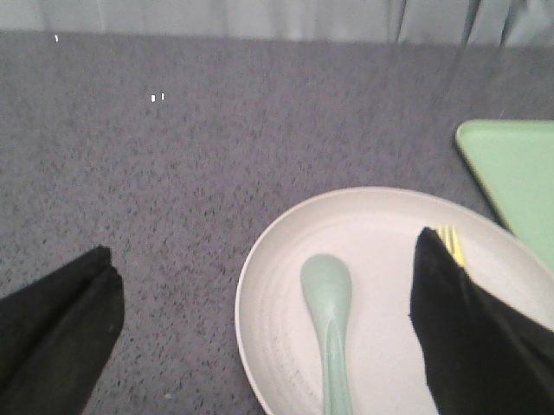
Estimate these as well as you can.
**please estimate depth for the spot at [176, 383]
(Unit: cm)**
I'd estimate 26.7 centimetres.

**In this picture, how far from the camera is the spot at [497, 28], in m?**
About 0.651 metres.

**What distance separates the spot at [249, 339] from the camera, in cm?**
About 27.2 centimetres from the camera.

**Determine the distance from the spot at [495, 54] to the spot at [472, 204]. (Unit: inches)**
14.1 inches or so.

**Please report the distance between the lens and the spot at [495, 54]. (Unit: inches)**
25.3 inches or so.

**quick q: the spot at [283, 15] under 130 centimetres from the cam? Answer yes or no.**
yes

